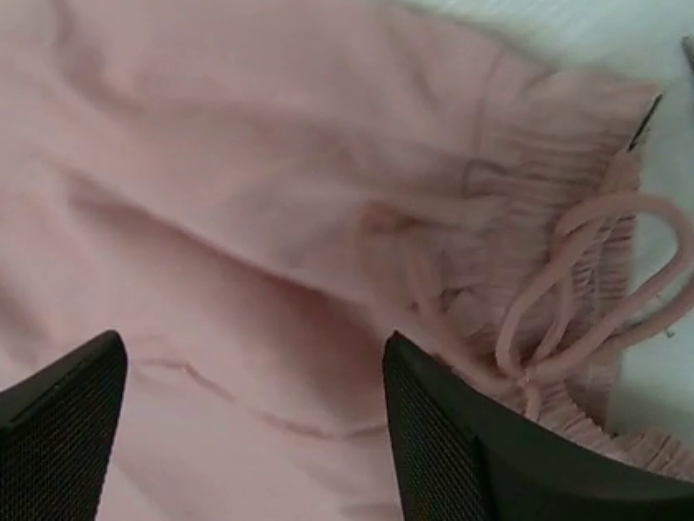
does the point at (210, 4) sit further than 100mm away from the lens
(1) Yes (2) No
1
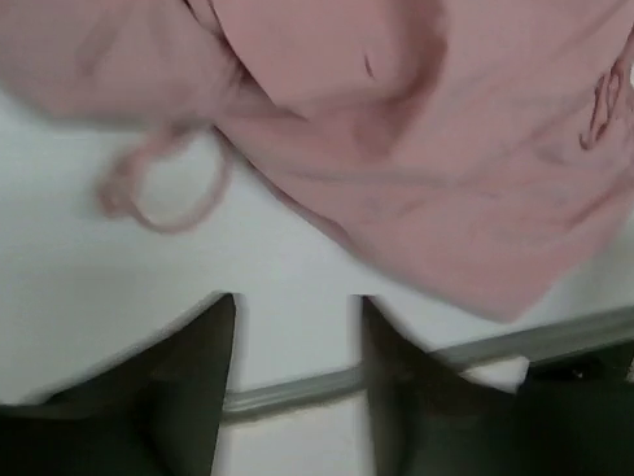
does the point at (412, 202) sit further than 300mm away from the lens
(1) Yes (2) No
1
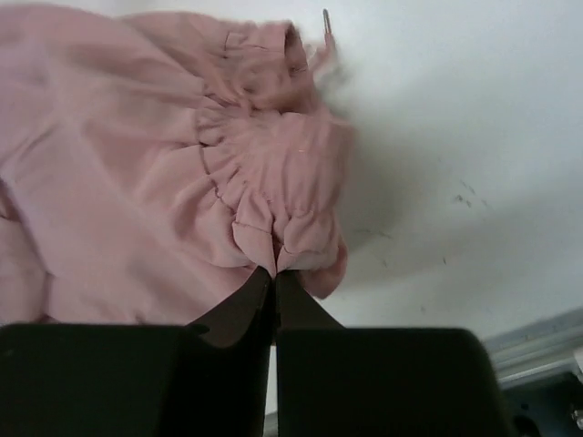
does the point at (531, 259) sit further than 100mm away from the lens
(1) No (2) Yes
2
